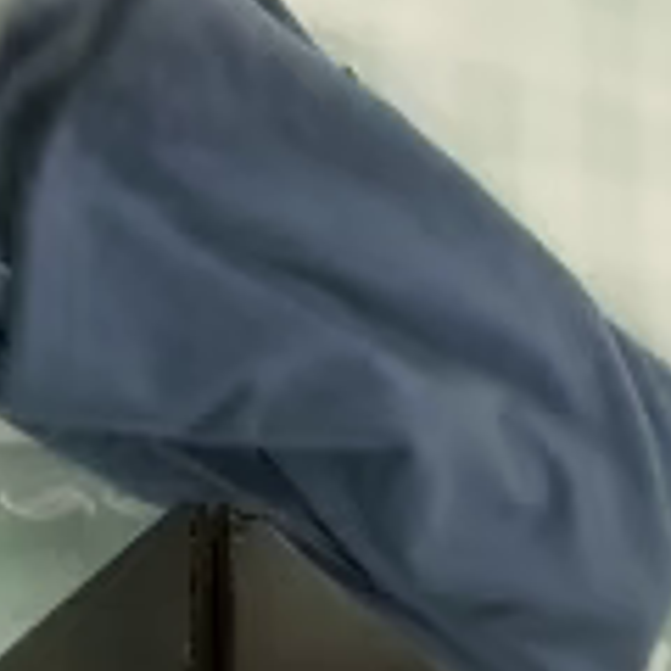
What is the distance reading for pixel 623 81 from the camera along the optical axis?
0.596 m

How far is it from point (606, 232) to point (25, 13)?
278mm

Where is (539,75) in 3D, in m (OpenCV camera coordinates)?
(0.083, -0.107, 0.560)

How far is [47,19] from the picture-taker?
1.303ft

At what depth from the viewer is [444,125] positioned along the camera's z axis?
0.520 meters

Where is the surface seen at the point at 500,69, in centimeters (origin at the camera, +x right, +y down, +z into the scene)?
(6.6, -10.6, 54.4)

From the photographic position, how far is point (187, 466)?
0.405 meters

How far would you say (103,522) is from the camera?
0.403m

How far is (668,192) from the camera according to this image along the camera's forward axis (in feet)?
1.993

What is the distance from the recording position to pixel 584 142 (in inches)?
22.56

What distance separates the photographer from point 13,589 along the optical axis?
1.253 ft

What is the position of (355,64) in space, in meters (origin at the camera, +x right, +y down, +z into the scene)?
(0.007, -0.099, 0.492)

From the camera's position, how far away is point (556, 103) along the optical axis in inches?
22.24
